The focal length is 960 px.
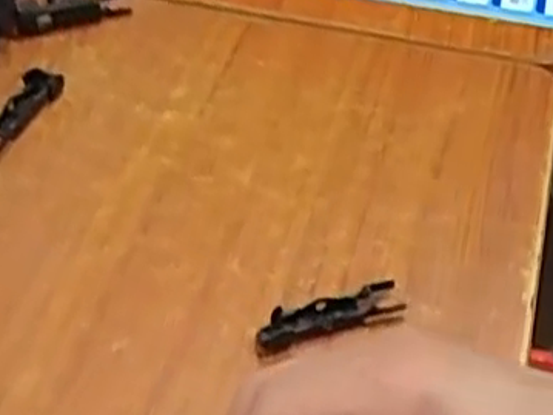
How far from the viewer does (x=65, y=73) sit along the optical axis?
1.513 feet

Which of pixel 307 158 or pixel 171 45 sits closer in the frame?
pixel 307 158

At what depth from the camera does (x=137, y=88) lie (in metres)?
0.456

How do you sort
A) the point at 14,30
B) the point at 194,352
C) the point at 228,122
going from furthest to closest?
the point at 14,30, the point at 228,122, the point at 194,352

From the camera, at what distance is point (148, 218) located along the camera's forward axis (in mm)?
395

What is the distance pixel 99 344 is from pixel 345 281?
93 mm

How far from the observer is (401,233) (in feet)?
1.260

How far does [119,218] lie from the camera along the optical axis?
39.5 cm

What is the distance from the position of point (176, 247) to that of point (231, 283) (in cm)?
2.9

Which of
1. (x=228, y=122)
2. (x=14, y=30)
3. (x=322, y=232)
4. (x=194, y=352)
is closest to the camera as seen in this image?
(x=194, y=352)

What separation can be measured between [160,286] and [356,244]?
0.254 feet

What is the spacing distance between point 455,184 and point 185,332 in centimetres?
13.2

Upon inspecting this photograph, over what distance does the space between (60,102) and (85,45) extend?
0.047 m

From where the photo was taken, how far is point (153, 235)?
38.8 cm

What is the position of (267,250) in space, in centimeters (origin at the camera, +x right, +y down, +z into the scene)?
(-0.3, 1.7, 38.0)

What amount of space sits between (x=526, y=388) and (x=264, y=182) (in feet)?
0.592

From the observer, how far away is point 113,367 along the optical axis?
1.126ft

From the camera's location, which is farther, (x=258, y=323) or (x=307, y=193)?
(x=307, y=193)

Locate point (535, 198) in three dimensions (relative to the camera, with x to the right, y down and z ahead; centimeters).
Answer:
(11.0, -0.4, 40.2)

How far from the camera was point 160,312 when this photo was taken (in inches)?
14.17

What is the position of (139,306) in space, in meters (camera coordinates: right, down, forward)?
(-0.050, 0.036, 0.361)

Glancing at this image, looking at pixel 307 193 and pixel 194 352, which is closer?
pixel 194 352

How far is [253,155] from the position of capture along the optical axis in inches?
16.52
